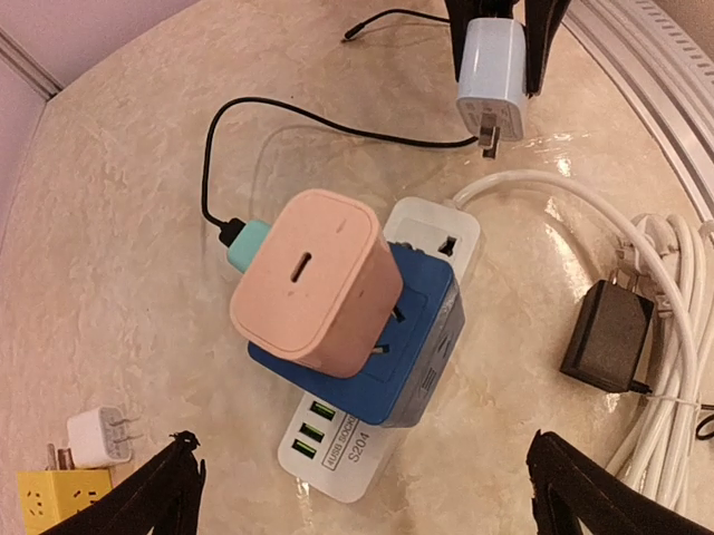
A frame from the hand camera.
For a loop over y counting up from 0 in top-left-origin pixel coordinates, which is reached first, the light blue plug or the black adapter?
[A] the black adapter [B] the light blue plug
B
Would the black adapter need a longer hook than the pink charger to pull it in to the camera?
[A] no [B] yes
B
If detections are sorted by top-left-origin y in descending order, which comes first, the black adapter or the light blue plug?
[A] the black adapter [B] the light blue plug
A
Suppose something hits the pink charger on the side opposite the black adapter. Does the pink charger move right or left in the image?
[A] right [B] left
A
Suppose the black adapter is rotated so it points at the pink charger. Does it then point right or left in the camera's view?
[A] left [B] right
A
